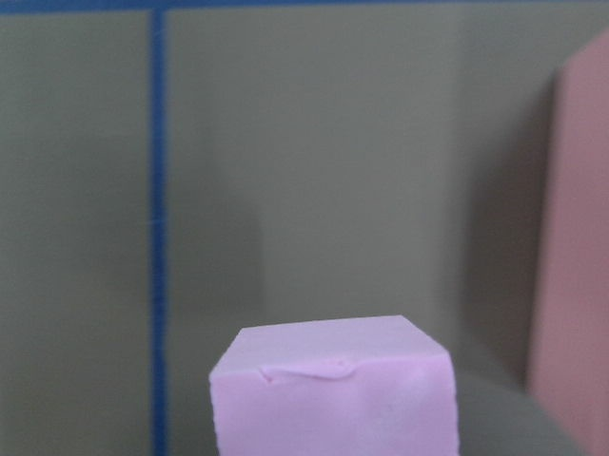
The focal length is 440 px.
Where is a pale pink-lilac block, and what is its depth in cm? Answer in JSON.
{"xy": [349, 387], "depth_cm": 13.7}
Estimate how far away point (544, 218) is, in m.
0.285
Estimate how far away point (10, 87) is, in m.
0.276
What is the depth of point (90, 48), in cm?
27.6
